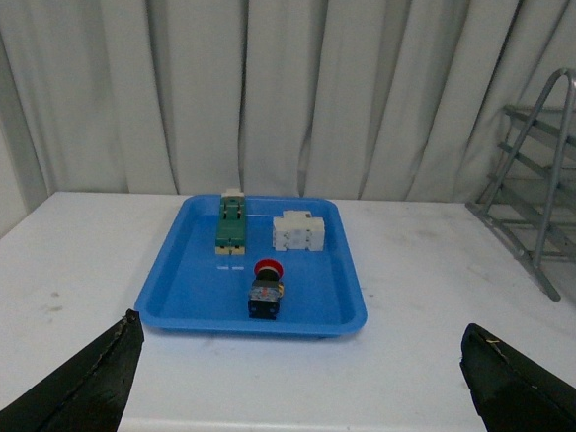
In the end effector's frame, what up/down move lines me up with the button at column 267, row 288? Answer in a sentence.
The up/down offset of the button at column 267, row 288 from the tool axis, in the tool frame, is 8.9 inches down.
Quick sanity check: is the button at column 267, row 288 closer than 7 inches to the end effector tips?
No.
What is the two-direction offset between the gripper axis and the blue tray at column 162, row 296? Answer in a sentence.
In the gripper's own frame, pointing the fingers straight at the blue tray at column 162, row 296 calls for a shift of 5.1 inches to the left and 9.6 inches down.
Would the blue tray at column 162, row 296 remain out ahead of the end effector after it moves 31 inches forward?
No.
